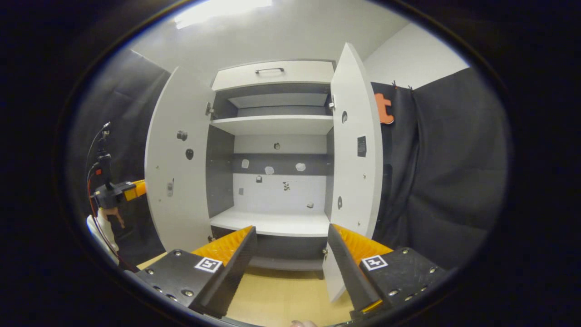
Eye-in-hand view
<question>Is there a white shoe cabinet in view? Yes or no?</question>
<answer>Yes.</answer>
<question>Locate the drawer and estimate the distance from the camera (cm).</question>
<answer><272, 73>, 45.5 centimetres</answer>
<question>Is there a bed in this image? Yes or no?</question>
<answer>No.</answer>
